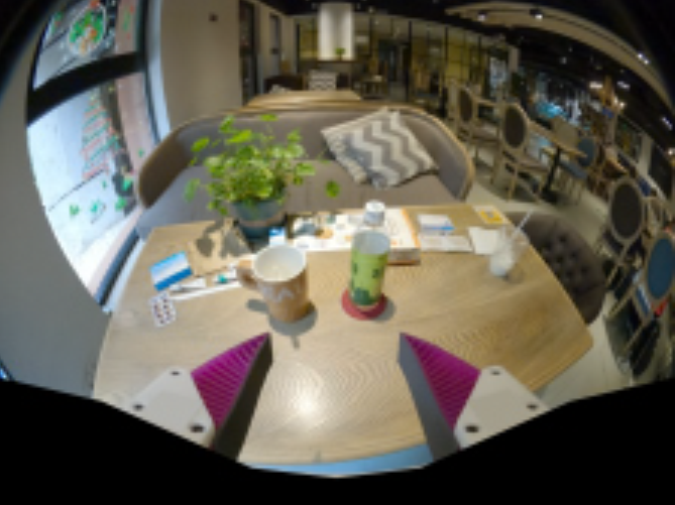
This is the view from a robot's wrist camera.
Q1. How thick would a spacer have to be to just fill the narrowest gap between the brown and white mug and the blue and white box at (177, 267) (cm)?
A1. 18 cm

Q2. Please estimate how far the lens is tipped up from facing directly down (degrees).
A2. 48 deg

